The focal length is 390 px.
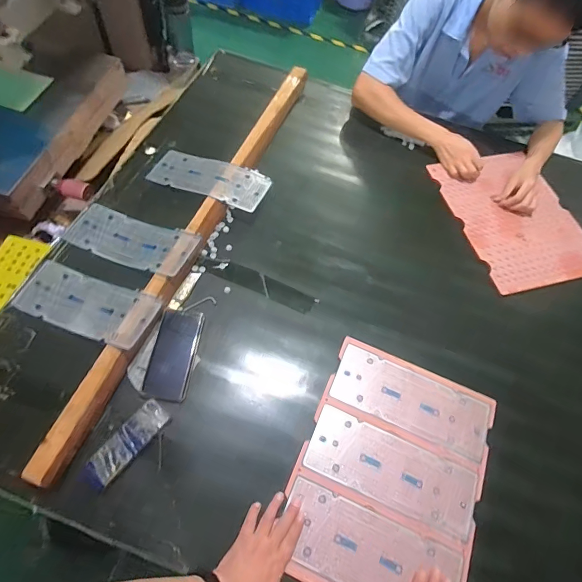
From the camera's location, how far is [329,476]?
61.4 cm

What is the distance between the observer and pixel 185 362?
68.2 cm

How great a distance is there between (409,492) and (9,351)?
708 millimetres

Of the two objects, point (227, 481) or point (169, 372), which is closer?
point (227, 481)

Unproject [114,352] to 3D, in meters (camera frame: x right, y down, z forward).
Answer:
(-0.294, 0.102, 0.643)

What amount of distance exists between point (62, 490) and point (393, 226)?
0.769 meters

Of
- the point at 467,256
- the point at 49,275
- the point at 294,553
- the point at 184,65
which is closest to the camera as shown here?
the point at 294,553

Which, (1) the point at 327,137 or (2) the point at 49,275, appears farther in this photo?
(1) the point at 327,137

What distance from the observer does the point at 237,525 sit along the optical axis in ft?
1.881

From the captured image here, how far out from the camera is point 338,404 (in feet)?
2.195

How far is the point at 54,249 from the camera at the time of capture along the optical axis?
77.5cm

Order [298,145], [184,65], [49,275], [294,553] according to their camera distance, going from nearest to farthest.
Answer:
1. [294,553]
2. [49,275]
3. [298,145]
4. [184,65]

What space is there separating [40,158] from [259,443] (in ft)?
2.487

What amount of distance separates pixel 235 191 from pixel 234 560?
2.173 feet

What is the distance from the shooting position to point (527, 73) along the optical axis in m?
0.973

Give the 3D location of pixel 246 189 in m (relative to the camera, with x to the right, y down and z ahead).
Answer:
(-0.098, -0.222, 0.846)

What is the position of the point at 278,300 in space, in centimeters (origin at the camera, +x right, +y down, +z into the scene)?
(-2.4, 1.9, 76.5)

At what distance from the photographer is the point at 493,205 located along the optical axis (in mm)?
915

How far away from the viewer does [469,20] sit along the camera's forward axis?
0.901m

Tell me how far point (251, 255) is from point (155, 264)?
0.190 meters

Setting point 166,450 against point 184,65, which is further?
point 184,65

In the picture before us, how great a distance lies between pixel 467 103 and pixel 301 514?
1109mm

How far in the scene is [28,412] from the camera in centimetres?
62.6
